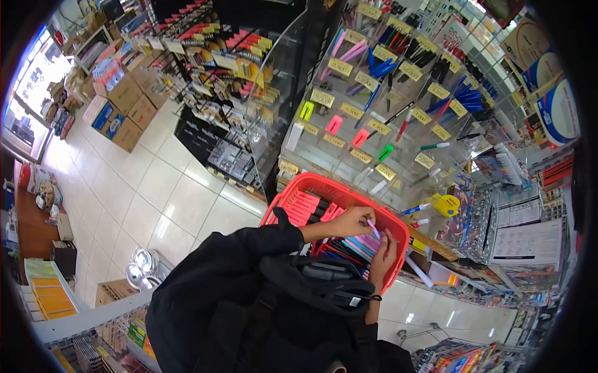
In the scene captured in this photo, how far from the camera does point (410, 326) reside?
1190 mm

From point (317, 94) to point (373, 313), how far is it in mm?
557

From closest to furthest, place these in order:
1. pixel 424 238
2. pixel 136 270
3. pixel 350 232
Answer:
1. pixel 350 232
2. pixel 424 238
3. pixel 136 270

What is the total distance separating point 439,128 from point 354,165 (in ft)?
0.845

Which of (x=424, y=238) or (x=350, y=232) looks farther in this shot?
(x=424, y=238)

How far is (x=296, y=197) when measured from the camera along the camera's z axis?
0.598 m

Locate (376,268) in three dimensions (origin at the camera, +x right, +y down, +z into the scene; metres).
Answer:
(0.221, 0.218, 0.442)

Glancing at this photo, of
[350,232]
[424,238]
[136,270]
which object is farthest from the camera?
[136,270]

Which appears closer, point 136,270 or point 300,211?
point 300,211

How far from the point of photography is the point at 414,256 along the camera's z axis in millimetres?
1079

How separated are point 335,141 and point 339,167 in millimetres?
113

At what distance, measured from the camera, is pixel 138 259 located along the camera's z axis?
0.971 metres

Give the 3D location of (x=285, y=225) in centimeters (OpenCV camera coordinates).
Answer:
(-1.7, 8.7, 42.6)

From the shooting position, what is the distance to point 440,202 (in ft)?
1.460

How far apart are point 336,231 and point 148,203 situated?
1559mm

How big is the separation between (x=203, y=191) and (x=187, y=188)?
14.8 centimetres

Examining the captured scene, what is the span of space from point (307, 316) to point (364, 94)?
486 millimetres

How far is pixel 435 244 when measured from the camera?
0.510 metres

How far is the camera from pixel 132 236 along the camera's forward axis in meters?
1.207

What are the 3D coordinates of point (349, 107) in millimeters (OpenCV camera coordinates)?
(125, -176, 387)

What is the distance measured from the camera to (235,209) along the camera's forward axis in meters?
1.388

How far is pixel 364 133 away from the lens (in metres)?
0.419

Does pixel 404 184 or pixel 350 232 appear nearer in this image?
pixel 350 232
